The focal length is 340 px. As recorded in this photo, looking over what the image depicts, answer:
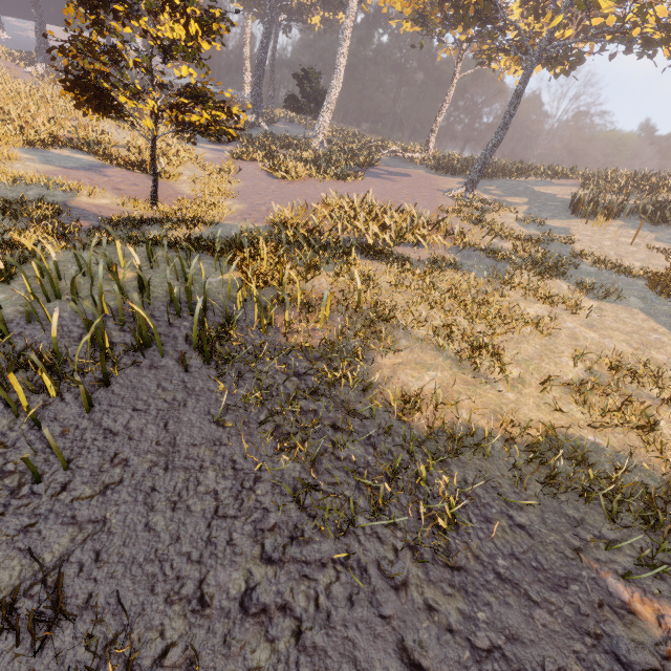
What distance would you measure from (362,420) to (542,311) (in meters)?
6.72

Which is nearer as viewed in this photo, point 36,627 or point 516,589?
point 36,627

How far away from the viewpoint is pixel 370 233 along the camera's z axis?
469 inches

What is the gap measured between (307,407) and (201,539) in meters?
2.24

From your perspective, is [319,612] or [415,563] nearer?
[319,612]

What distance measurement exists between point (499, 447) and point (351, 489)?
2395 millimetres

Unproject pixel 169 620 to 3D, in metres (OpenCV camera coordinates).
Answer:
(-1.48, 2.53, 2.99)

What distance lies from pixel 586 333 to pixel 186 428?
898 cm

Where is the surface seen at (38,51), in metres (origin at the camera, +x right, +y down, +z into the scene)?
(-38.84, -37.06, 43.84)

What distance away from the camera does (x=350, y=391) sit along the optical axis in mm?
5605

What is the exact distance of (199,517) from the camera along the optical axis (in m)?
3.74

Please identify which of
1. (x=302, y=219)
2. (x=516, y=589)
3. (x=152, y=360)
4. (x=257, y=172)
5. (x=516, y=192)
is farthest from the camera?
(x=516, y=192)

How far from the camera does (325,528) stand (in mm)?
3781

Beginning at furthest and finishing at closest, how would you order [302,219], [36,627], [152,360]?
[302,219] > [152,360] > [36,627]

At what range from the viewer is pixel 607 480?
467 cm

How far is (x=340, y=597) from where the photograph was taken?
10.7ft

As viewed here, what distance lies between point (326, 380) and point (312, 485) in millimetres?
2061

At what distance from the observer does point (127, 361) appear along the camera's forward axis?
5.68m

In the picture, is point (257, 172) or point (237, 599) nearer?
point (237, 599)

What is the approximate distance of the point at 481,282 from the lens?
976 centimetres

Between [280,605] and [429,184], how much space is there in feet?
85.3

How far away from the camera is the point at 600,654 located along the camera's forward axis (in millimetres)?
3086

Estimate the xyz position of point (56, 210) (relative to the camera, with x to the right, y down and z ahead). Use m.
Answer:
(-8.81, -3.95, 10.58)
